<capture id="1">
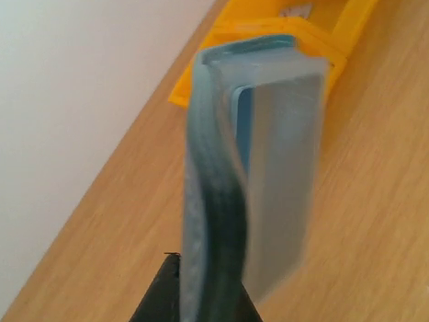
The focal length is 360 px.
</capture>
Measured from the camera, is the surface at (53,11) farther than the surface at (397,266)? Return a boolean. true
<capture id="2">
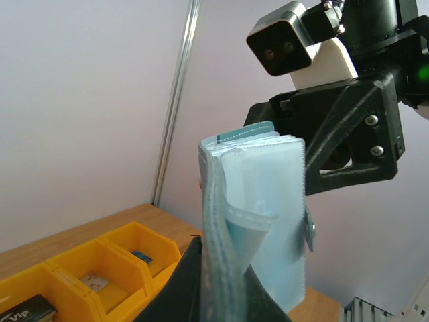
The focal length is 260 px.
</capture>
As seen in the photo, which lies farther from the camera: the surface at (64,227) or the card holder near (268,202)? surface at (64,227)
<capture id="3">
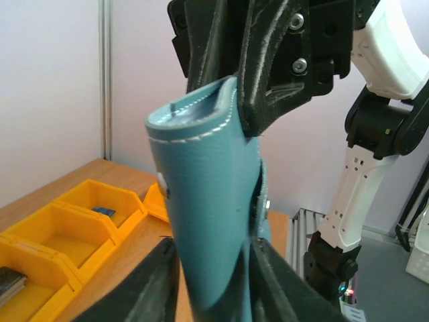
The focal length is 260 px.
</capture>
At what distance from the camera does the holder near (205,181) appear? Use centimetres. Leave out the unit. 6.2
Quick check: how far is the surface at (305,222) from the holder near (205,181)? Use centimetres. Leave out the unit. 79.8
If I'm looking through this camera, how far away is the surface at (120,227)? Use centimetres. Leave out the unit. 58.3
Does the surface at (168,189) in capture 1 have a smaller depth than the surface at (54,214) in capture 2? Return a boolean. true
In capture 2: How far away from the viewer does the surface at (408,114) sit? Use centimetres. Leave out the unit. 62.0
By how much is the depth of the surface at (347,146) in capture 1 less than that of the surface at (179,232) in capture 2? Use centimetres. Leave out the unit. 47.8
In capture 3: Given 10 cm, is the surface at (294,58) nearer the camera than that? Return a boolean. false
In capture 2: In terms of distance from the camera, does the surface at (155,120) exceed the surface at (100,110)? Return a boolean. true
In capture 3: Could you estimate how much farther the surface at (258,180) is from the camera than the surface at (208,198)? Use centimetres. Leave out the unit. 3.2
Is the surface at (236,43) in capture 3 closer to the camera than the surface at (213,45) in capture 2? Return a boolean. true
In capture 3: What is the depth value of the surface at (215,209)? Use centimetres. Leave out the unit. 6.7
